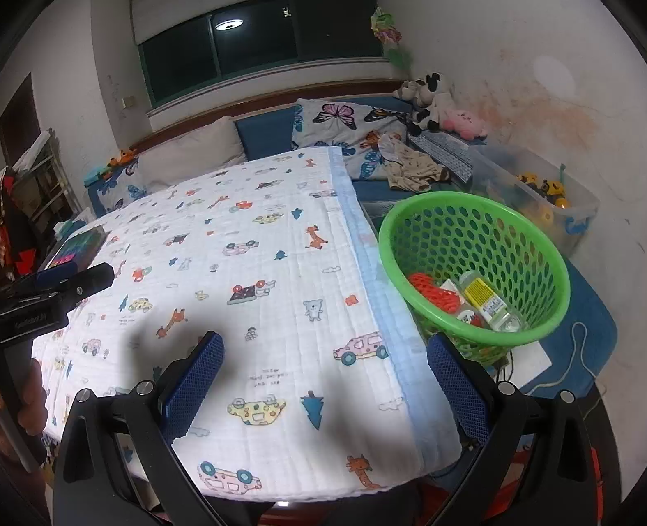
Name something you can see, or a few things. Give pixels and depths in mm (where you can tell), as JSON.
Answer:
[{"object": "green perforated basket", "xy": [525, 244], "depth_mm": 301}, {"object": "small white packet", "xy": [452, 286]}, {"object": "yellow label", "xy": [488, 304], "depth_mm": 300}]

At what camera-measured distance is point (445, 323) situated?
0.198m

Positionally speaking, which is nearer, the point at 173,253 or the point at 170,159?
the point at 173,253

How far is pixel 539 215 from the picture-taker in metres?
0.486

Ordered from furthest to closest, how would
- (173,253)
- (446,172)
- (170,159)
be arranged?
(170,159)
(446,172)
(173,253)

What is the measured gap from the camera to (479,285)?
34.2cm

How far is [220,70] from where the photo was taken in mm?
1506

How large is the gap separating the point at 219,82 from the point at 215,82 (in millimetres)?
38

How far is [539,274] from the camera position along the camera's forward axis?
0.269 meters

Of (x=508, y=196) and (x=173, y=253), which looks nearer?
(x=173, y=253)

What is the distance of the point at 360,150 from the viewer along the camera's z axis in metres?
1.113

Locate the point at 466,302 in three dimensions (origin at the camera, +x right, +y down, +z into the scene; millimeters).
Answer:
(221, 61, 344)

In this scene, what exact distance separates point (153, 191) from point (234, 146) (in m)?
0.514

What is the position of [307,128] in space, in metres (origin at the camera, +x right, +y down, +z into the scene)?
(-0.080, -0.663, 1.123)

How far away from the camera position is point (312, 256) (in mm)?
306

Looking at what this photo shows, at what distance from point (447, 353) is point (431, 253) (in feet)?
1.169

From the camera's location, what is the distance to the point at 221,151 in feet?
3.641

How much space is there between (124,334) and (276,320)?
21.8cm
